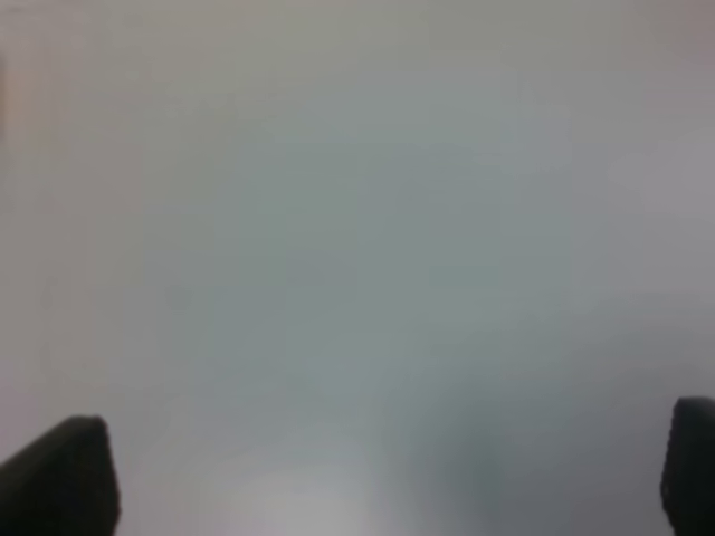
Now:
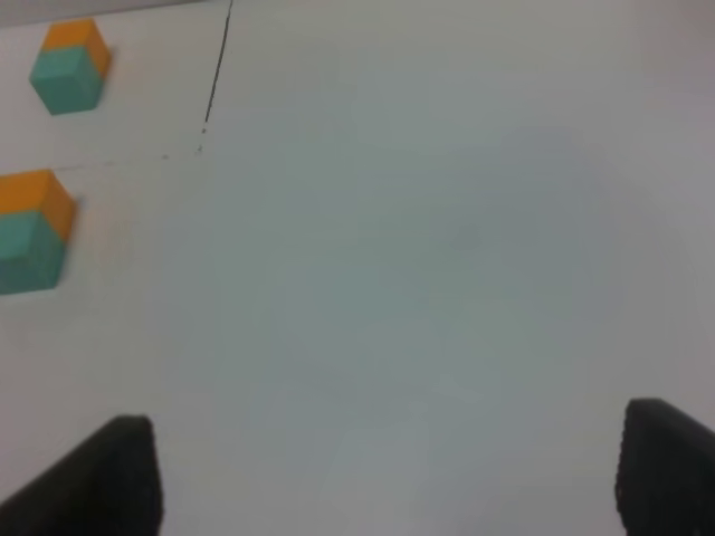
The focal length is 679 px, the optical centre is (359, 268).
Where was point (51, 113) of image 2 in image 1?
out of view
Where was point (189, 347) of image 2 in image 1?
[152, 253]
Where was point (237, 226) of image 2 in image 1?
[191, 93]
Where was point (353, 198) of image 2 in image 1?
[328, 53]
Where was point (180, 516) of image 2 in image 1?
[165, 447]
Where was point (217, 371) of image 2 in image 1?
[187, 281]
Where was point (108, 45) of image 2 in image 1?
out of view
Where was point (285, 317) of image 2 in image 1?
[258, 214]
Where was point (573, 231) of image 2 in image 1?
[591, 96]
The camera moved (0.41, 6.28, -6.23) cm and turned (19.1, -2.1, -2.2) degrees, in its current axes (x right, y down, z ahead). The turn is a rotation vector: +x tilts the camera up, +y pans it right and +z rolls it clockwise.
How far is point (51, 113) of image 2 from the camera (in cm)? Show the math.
Match in image 1: out of view, so can't triangulate
Estimated depth ≈ 59.8 cm
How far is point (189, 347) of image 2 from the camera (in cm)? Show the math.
Match in image 1: (152, 253)
Lens distortion: small
Corrected for the turn = (152, 253) rotated by (-19.1, 2.1, 2.2) degrees = (166, 477)
Shift in y = 477 − 347 = 130 px
Pixels from centre = 477 − 268 = 209 px
Depth = (focal length × move down − pixels from centre × move ahead) / shift = (679 × 6.28 − 209 × (-6.23)) / 130 = (4264.12 − (-1302.07)) / 130 = 5566.19 / 130 = 42.8 cm
